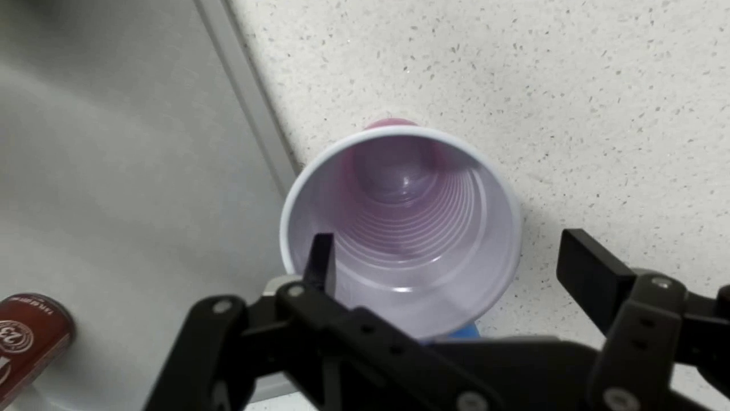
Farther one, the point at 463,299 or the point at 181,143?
point at 181,143

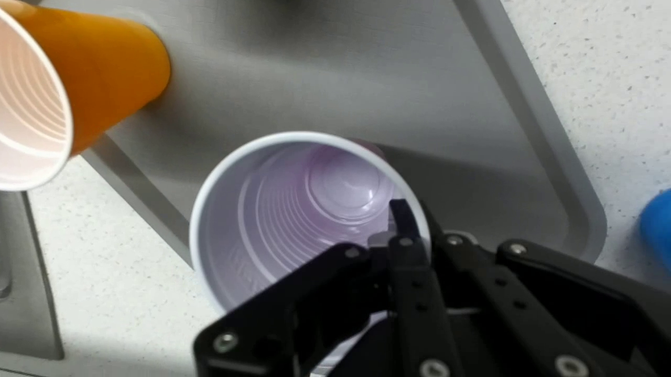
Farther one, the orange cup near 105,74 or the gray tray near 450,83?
gray tray

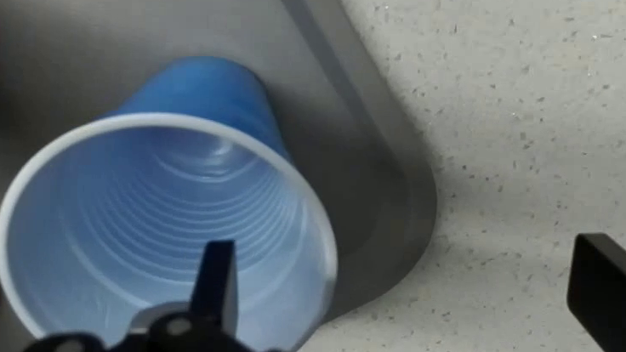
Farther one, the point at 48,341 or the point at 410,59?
point at 410,59

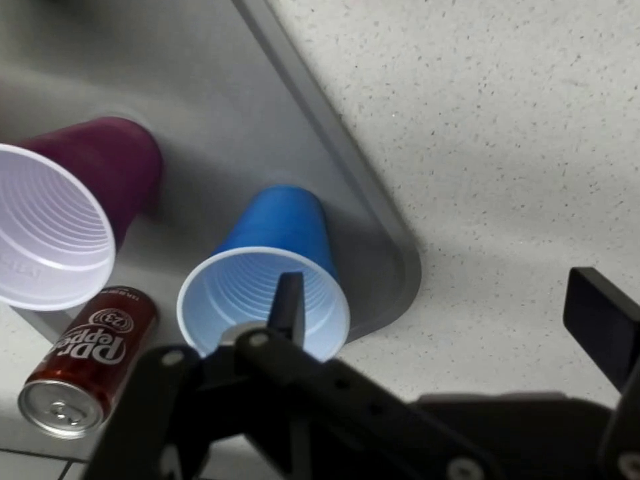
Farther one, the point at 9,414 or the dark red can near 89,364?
point at 9,414

